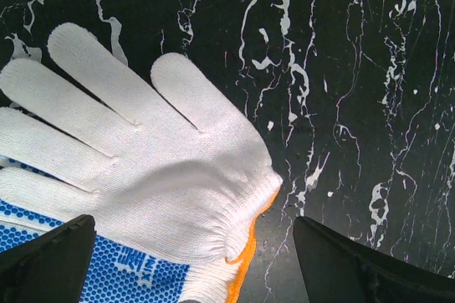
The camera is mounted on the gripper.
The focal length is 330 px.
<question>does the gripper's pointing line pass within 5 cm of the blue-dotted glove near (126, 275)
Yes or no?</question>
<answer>no</answer>
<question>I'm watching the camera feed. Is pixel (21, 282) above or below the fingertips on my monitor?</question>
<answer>below</answer>
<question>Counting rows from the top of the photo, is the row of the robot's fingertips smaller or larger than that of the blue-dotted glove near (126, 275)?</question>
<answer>smaller</answer>
